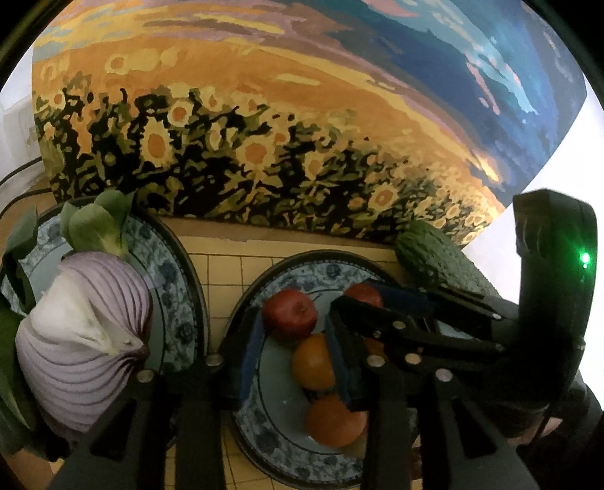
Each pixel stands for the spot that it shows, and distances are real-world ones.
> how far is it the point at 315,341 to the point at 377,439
around 8.1 centimetres
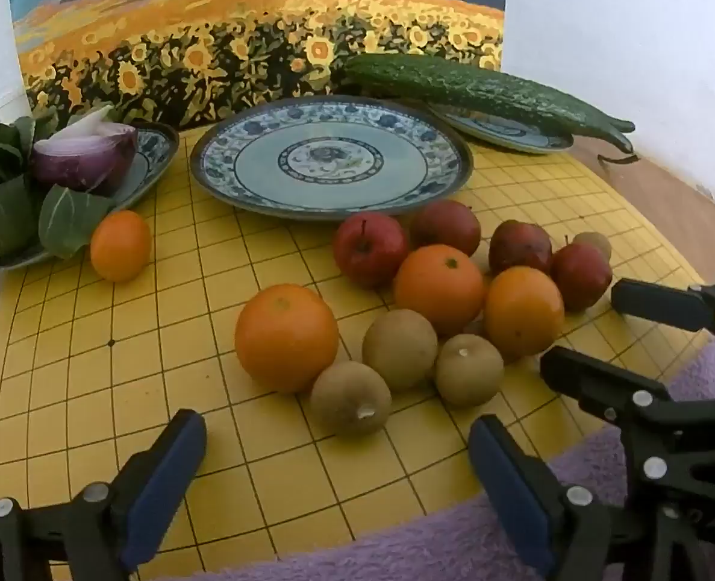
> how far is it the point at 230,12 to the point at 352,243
around 26.2 centimetres
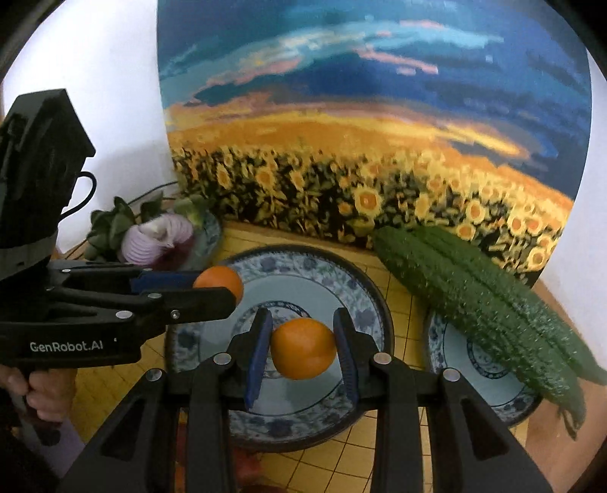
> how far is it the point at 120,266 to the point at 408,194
around 23.6 centimetres
